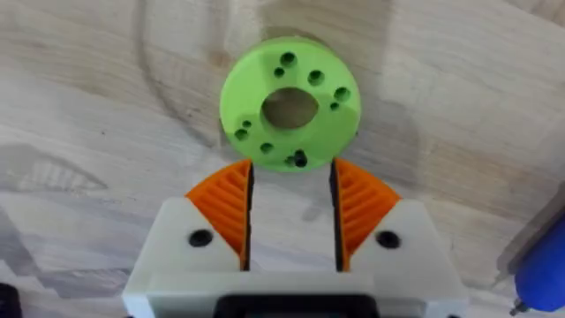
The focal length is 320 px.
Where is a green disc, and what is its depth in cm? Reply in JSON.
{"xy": [289, 64], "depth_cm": 18.9}
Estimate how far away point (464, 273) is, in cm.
30.9
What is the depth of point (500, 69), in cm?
20.7
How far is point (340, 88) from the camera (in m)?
0.200
